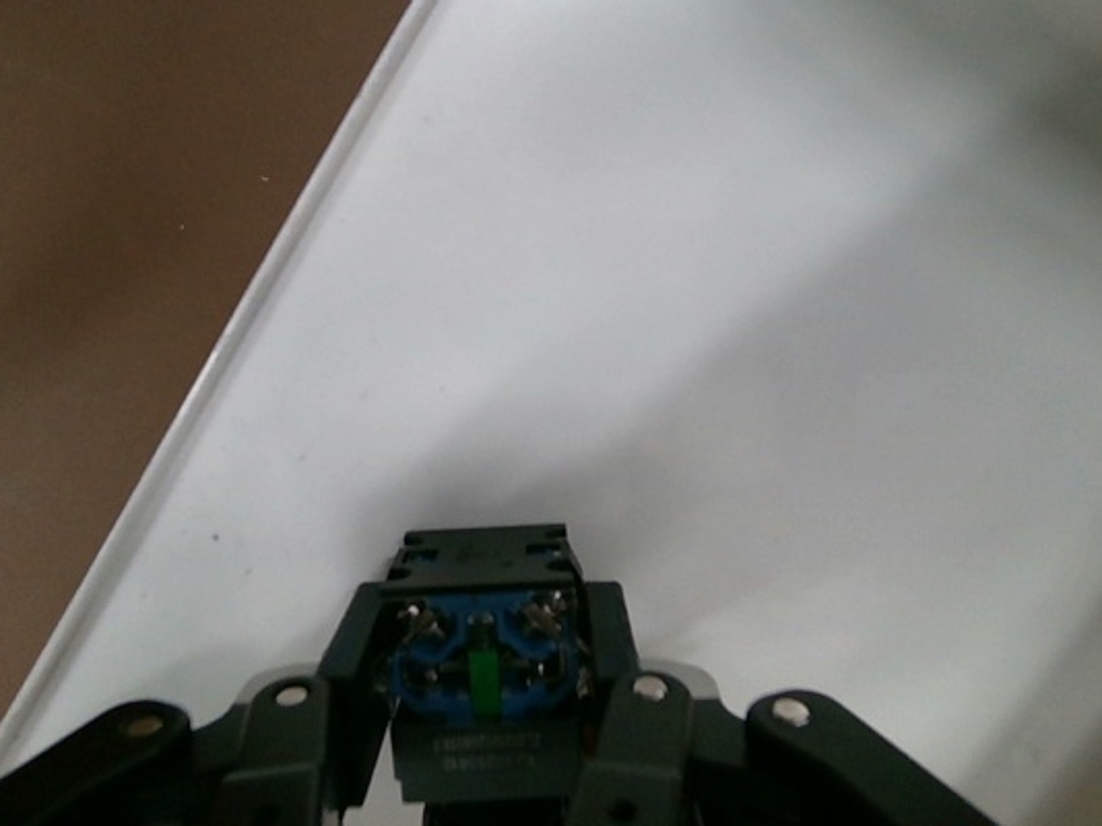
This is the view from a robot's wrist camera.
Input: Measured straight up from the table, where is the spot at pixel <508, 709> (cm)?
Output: 4.4 cm.
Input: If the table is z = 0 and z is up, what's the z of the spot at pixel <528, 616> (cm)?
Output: 4.0 cm.
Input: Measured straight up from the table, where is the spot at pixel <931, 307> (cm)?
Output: 0.0 cm.
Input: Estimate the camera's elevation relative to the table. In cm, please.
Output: 16.4 cm.
